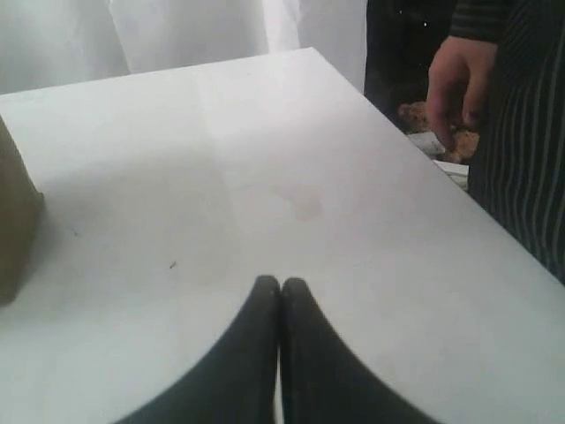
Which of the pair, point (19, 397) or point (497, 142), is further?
point (497, 142)

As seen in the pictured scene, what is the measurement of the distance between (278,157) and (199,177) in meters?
0.08

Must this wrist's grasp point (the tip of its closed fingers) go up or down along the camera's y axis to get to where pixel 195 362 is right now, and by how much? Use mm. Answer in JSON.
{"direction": "down", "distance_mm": 74}

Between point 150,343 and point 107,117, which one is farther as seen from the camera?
point 107,117

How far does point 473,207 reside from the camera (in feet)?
1.24

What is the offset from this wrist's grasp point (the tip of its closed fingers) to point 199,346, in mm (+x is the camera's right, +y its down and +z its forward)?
(-52, 67, 162)

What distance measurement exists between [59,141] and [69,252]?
0.21m

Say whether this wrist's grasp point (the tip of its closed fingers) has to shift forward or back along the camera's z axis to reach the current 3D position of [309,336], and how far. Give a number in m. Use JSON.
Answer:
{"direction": "back", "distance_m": 0.035}

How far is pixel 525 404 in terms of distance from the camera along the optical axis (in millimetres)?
242

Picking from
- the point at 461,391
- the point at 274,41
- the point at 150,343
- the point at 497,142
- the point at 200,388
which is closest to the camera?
the point at 200,388

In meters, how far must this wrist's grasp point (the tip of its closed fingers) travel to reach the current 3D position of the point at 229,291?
0.20

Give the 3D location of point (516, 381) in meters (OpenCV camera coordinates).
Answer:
(0.135, 0.108, 0.252)

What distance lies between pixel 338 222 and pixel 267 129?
184 mm

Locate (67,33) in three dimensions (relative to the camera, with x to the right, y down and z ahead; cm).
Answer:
(-33.5, -25.1, 68.9)

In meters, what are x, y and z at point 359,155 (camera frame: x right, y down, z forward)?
(0.082, -0.040, 0.454)

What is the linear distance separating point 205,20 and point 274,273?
0.54 m

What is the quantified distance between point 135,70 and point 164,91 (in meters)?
0.16

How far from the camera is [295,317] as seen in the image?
3.66 inches

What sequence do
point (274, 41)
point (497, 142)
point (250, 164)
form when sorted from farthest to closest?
point (274, 41) → point (250, 164) → point (497, 142)

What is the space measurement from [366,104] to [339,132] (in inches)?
3.04

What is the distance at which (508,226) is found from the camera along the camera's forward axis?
1.148 feet

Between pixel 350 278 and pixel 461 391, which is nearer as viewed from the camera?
pixel 461 391

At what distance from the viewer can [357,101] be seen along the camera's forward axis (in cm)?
55.6

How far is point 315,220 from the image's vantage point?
375 mm

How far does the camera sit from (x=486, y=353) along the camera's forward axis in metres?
0.27

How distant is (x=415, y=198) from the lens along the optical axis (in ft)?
1.28

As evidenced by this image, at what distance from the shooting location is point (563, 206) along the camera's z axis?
29.0cm
